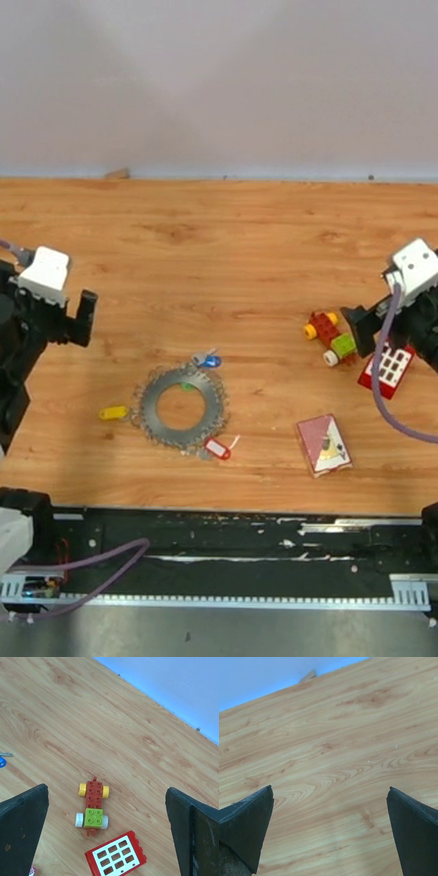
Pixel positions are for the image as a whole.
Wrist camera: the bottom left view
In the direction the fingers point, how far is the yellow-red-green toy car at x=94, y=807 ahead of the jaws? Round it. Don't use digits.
ten centimetres

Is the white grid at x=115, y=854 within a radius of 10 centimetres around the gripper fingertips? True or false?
false

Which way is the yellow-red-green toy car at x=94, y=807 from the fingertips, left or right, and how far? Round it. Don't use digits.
left three centimetres

